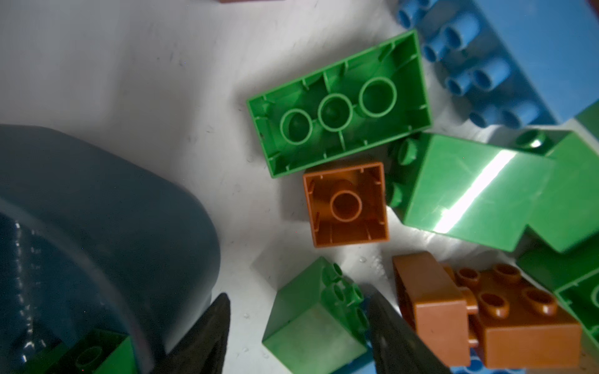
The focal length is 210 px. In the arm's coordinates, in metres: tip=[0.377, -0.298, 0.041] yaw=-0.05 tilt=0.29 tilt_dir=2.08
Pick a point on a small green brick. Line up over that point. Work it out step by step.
Small green brick: at (311, 321)
Going straight down, the gripper lands at: (299, 290)
Offset right in the image ≈ 0.006 m
Offset up in the image ≈ -0.007 m
Image right, in the arm's axes = (cos(yaw), sin(yaw)) = (cos(-0.05), sin(-0.05)) = (0.999, -0.050)
Image up, in the arm's axes = (-sin(yaw), cos(yaw)) = (0.050, 0.999)
Move = offset right × image right + offset up × image up = 0.006 × (0.999, -0.050) + (-0.007) × (0.050, 0.999) = (0.006, -0.007) m
Target = tip + move = (0.377, -0.298) + (0.006, -0.007) = (0.383, -0.305) m
Distance to move = √(0.006² + (-0.007)²) = 0.009 m
Lined up already (within 0.02 m)? 0.009 < 0.02, so yes
